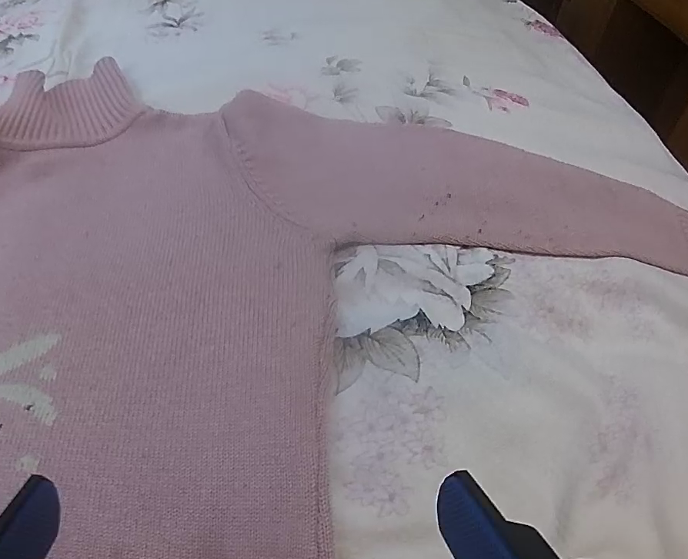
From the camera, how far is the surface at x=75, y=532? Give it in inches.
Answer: about 7.1 inches
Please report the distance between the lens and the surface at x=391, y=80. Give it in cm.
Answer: about 47.8 centimeters
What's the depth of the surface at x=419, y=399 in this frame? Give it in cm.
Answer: about 25.9 centimeters
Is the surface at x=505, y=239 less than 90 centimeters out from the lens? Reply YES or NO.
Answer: YES
